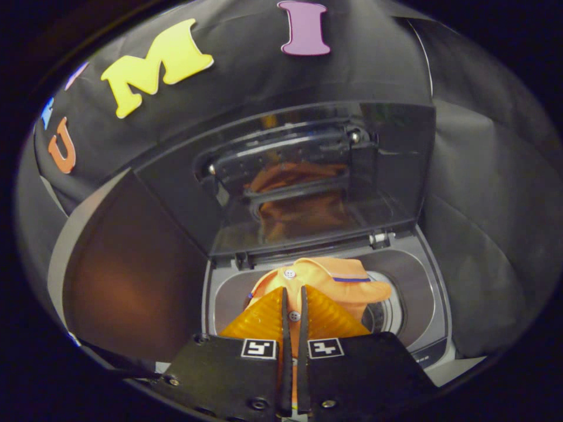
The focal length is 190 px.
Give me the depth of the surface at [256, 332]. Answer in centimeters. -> about 8.0 cm
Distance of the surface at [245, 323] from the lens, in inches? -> about 3.5 in
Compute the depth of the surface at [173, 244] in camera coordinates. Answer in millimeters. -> about 288 mm
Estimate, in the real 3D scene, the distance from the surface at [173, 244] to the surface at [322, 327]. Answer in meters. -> about 0.294 m
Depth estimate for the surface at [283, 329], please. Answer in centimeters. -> about 8.3 cm
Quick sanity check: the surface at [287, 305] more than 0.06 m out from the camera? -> yes
